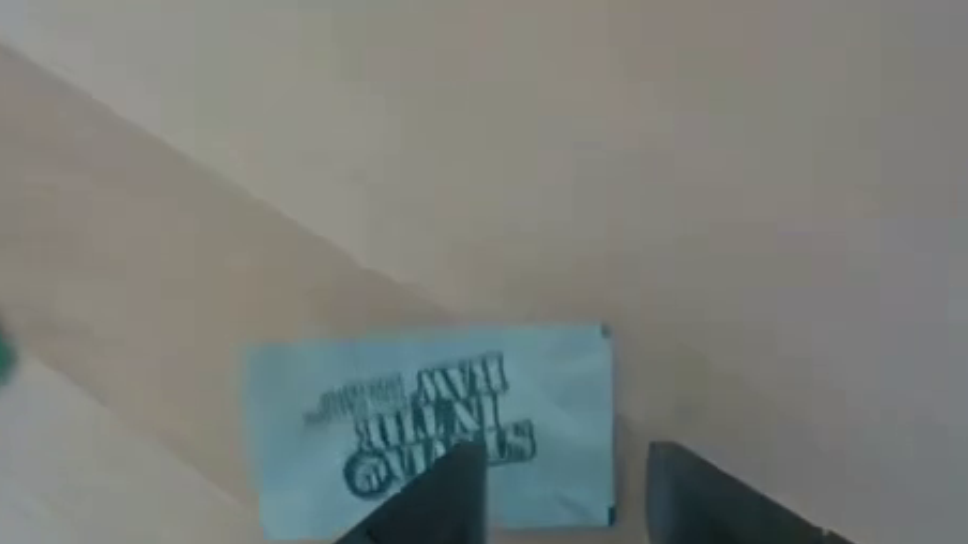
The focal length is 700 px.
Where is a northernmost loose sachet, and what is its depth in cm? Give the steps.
Location: (433, 431)
Opposite edges: (250, 438), (612, 424)
Size in pixels = √((612 − 250)² + (438 − 424)²) = 362 px
Real size ≈ 6.3 cm
Depth = focal length × real size ÷ size in pixels = 700 × 6.3 ÷ 362 = 12.2 cm
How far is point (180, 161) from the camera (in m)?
0.13
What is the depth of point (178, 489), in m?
0.13
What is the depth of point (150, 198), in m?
0.13
